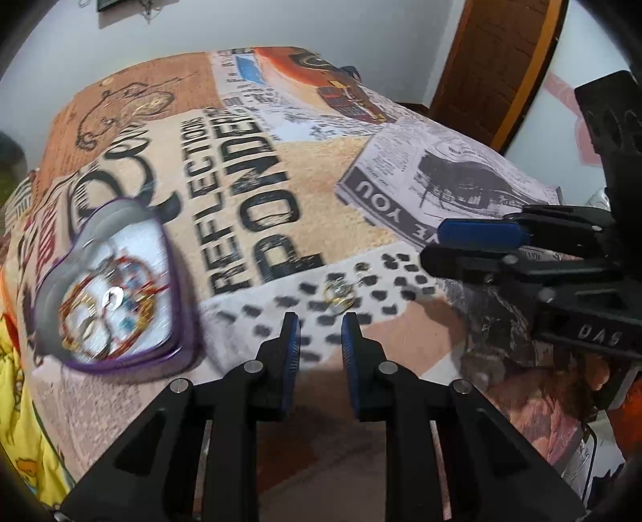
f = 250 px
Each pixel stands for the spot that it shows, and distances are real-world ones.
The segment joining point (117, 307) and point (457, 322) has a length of 19.6 centimeters.
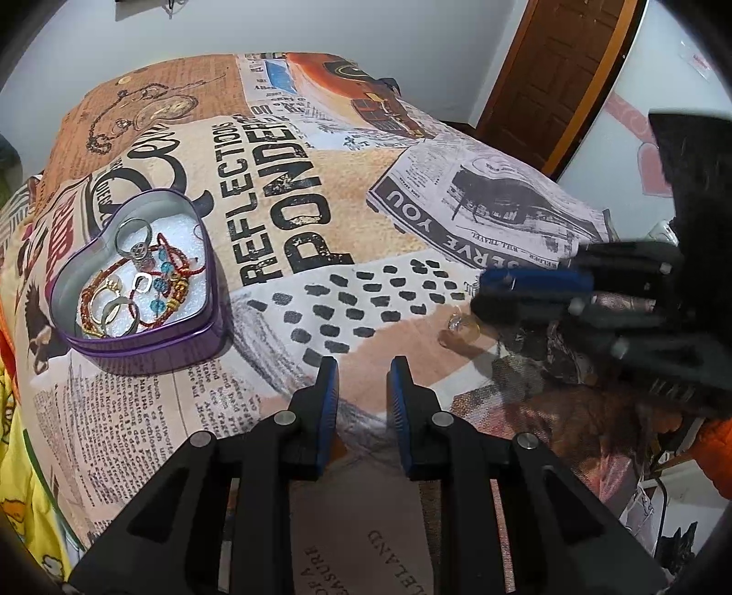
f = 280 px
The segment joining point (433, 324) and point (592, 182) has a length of 112.1 centimeters.
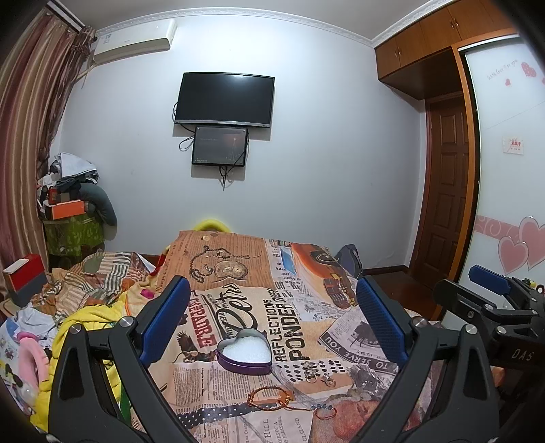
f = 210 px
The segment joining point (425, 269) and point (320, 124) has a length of 180.5 centimeters.
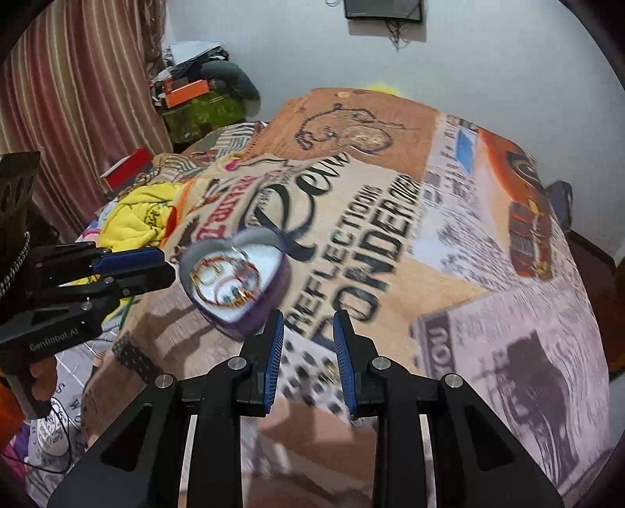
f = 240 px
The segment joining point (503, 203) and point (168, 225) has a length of 68.7 centimeters.
